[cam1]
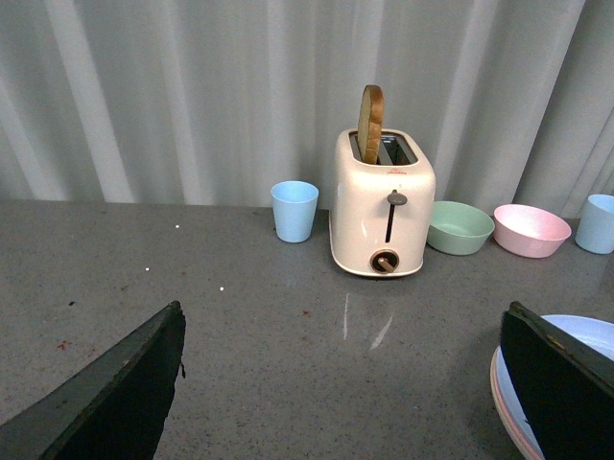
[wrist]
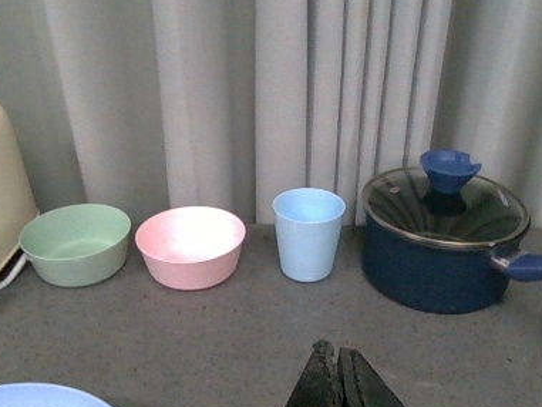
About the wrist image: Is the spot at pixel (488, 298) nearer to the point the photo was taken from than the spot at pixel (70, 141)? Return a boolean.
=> True
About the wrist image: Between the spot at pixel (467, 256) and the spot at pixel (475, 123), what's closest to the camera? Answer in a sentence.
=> Comparing the spot at pixel (467, 256) with the spot at pixel (475, 123), the nearer to the camera is the spot at pixel (467, 256).
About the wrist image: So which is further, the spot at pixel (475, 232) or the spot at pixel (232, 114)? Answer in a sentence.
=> Of the spot at pixel (475, 232) and the spot at pixel (232, 114), the one with the larger depth is the spot at pixel (232, 114).
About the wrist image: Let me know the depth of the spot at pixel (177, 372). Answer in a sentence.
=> The depth of the spot at pixel (177, 372) is 488 mm.
